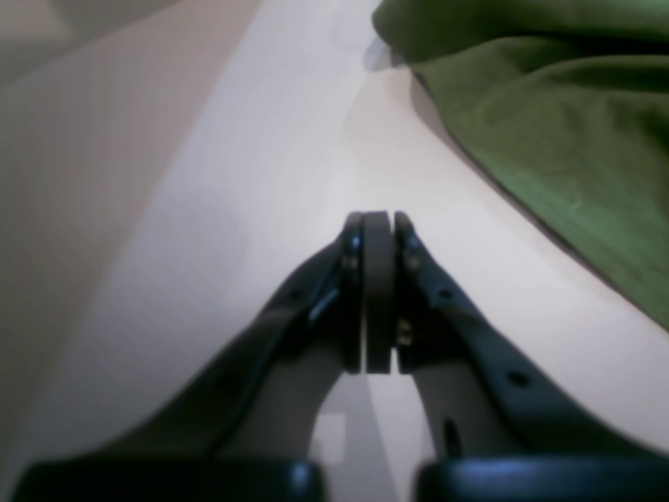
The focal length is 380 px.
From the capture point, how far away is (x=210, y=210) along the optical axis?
22.5cm

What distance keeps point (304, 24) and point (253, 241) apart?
14.0cm

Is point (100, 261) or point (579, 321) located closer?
point (579, 321)

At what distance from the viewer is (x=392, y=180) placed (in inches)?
7.67

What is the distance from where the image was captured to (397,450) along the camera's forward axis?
0.530 feet

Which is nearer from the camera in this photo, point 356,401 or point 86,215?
point 356,401

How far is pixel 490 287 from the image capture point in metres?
0.167

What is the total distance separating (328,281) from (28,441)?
238mm

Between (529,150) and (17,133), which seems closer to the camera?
(529,150)

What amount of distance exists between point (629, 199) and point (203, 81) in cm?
25.2

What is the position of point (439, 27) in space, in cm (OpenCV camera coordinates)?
(5.7, -12.1, 20.0)

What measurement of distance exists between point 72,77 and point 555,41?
32.0 centimetres

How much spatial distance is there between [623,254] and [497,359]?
0.136 meters

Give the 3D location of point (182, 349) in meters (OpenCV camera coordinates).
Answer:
(-0.079, 0.052, 0.209)

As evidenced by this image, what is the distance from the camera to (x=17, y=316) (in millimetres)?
251

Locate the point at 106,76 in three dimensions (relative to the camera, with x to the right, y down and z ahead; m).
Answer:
(-0.158, -0.122, 0.282)

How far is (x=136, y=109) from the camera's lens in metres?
0.264

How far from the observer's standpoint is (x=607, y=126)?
172mm

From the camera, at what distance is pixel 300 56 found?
9.19 inches

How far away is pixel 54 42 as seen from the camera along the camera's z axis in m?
0.307
